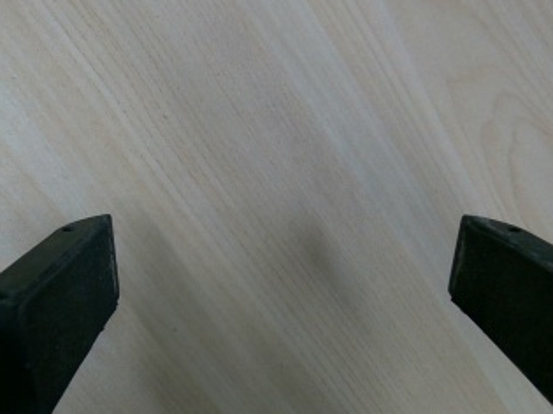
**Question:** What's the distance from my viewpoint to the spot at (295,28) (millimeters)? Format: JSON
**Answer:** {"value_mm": 125}

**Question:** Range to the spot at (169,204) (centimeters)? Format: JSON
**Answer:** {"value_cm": 11.4}

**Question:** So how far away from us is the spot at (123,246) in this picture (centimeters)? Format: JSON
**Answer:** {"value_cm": 11.0}

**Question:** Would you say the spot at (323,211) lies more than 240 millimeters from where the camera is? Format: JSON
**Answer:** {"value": false}

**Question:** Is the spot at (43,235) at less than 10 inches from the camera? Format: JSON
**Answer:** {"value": true}

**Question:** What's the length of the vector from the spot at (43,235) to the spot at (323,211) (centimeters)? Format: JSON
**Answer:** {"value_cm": 8.6}

